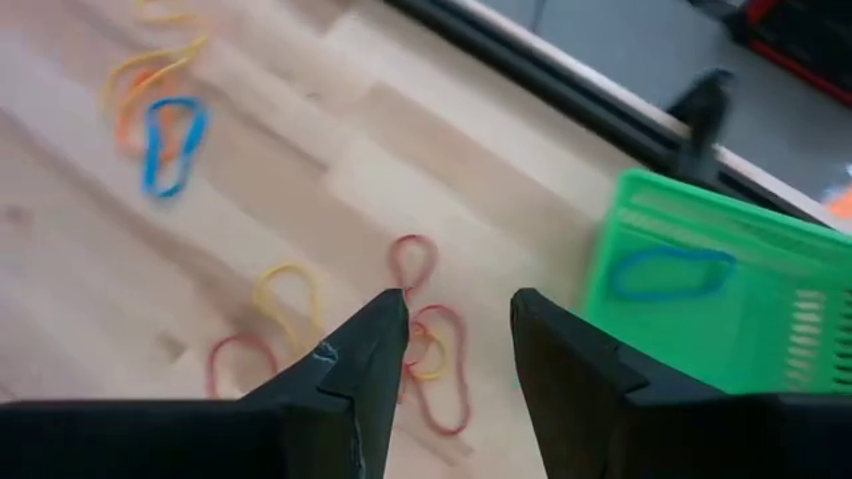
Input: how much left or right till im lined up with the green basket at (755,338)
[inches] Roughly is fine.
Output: The TCP must translate sideways to align with the green basket at (755,338), by 8 inches right.
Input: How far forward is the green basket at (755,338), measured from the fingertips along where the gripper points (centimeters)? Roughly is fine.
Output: The remaining forward travel before the fingers are even with the green basket at (755,338) is 13 centimeters.
